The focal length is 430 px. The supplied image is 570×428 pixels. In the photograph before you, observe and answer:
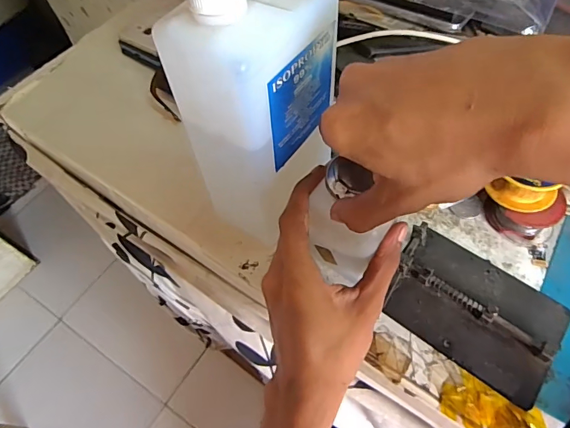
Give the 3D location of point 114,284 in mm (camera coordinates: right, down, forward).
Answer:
(-518, 212, 1363)

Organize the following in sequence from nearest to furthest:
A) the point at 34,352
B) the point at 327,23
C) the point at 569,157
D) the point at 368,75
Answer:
the point at 569,157
the point at 368,75
the point at 327,23
the point at 34,352

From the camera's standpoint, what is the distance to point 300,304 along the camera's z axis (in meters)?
0.254

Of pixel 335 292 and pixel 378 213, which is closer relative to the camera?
pixel 378 213

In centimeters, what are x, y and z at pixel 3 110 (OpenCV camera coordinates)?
(-28.4, -10.6, 44.5)

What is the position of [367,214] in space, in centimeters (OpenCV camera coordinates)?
(4.3, 0.0, 21.7)

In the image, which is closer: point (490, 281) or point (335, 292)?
point (335, 292)

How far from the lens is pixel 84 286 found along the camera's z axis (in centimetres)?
136.7

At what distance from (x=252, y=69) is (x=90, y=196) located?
0.296m

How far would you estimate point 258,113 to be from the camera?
8.74 inches

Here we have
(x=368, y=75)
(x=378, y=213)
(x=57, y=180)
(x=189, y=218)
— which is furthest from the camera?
(x=57, y=180)

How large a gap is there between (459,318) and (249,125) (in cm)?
19.8

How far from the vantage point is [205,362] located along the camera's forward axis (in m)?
1.167

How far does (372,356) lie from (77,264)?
1.298 metres

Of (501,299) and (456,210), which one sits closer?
(501,299)

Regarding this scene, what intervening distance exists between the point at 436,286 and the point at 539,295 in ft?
0.239

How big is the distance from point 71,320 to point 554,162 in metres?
1.428

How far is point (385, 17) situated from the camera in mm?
339

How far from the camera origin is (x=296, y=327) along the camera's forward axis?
26.1 centimetres

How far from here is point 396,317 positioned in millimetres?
305

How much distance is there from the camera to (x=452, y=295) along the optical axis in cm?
30.1

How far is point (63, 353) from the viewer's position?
1304 millimetres

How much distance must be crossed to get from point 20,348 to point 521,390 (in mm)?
1371
